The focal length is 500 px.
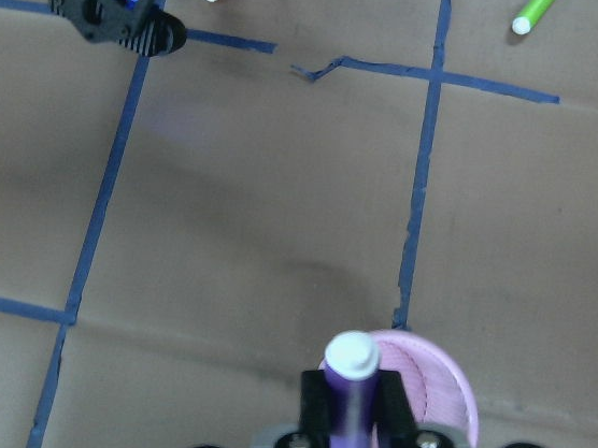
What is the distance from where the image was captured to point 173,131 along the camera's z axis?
0.40 m

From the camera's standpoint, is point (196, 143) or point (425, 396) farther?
point (196, 143)

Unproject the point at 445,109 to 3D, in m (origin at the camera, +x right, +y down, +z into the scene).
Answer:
(0.119, -0.093, 0.396)

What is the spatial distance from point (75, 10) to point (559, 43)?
0.37 meters

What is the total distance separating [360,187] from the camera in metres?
0.39

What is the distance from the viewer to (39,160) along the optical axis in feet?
1.30

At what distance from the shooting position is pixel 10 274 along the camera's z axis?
0.38 metres

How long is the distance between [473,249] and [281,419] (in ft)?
0.62

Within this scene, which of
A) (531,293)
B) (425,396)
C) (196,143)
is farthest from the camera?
(196,143)

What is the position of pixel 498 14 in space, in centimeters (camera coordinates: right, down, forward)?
(16.9, -17.8, 41.2)

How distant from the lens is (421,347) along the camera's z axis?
26.7 cm

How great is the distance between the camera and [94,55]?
413mm

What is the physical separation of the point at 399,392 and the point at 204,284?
0.25m

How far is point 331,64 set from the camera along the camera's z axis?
406 millimetres

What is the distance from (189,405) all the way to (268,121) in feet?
0.72

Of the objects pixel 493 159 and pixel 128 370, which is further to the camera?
pixel 493 159

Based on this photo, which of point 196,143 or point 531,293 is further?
point 196,143

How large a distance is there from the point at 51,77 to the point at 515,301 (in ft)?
1.33

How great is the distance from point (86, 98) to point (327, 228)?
0.22 meters

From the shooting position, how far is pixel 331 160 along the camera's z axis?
39.0 cm

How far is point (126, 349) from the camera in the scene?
1.197 ft

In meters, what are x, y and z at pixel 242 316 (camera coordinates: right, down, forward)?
(-0.041, 0.068, 0.367)

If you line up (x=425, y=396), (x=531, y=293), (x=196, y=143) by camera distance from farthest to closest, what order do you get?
(x=196, y=143) → (x=531, y=293) → (x=425, y=396)
